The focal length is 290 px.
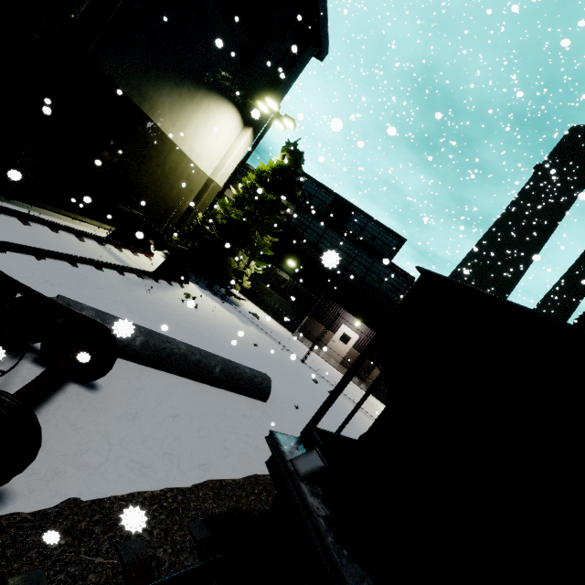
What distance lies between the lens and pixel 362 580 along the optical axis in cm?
255

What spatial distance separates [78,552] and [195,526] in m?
1.30

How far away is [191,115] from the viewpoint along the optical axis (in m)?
13.8

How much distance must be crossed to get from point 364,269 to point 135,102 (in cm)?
1482

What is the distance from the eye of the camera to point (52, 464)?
11.0 feet

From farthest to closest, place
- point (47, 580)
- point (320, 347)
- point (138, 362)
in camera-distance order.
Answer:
1. point (320, 347)
2. point (138, 362)
3. point (47, 580)

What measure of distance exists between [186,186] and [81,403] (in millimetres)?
14720

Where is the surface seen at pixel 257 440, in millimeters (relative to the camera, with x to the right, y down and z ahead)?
(-769, 3227, 6395)

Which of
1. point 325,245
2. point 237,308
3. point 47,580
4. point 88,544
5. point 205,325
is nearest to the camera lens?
point 47,580

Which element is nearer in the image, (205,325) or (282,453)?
(282,453)

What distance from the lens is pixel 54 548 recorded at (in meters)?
2.69

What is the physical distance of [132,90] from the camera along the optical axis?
1091cm

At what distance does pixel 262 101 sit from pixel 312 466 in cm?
1770

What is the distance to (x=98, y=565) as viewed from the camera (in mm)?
2748

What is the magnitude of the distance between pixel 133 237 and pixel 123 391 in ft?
30.4

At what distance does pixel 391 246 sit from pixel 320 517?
21489 millimetres

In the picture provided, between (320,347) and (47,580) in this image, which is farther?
(320,347)

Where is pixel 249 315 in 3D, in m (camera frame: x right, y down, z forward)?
(-2.44, 1.31, 16.42)

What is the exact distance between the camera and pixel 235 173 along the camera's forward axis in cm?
1620

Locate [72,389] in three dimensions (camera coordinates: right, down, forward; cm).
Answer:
(-333, 148, 443)

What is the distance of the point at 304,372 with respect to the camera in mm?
13586

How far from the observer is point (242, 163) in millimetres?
16156

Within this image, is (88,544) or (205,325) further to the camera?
(205,325)
